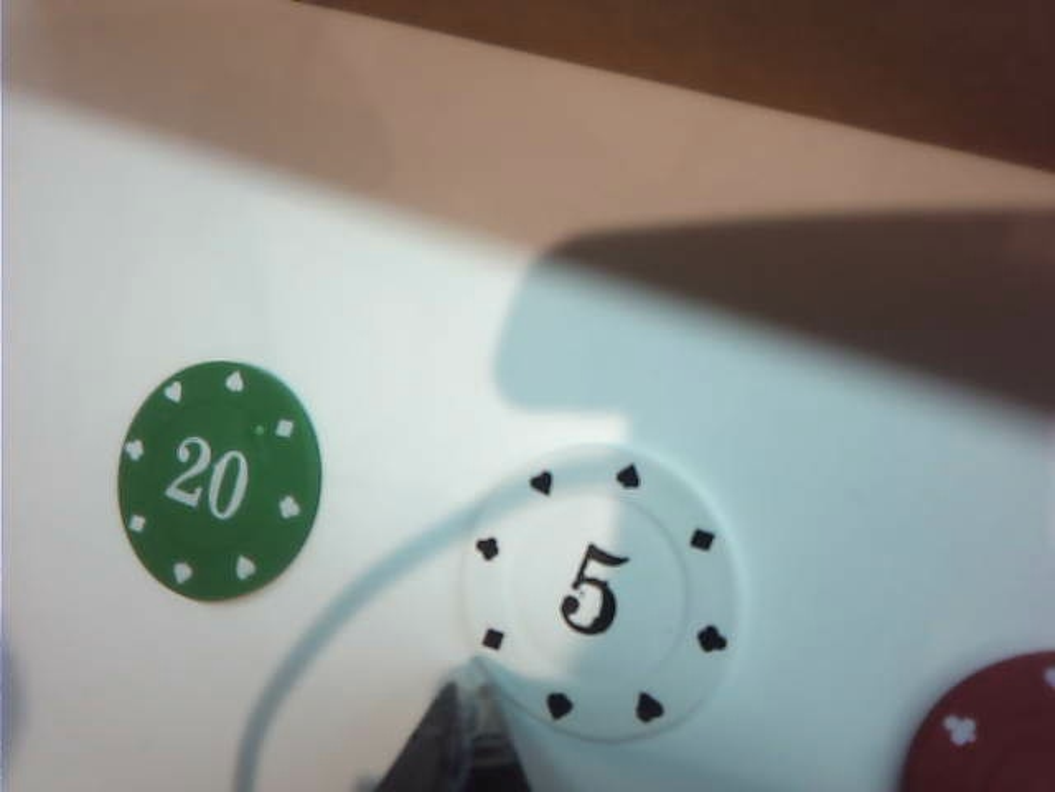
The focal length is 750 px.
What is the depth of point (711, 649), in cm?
9.8
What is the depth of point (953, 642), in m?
0.089
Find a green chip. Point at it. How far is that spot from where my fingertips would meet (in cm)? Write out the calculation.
Where the fingertips would meet: at (466, 685), depth ~ 9.6 cm
Green chip: at (221, 469), depth ~ 12.3 cm
Ahead = object depth - fingertip depth = 12.3 - 9.6 = 2.7 cm
Right of the fingertips ~ -4.3 cm
Down from the fingertips ~ -2.5 cm
Distance = sqrt(ahead**2 + right**2 + down**2) = sqrt(2.7**2 + (-4.3)**2 + (-2.5)**2) = 5.7 cm
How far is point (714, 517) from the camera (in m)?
0.099
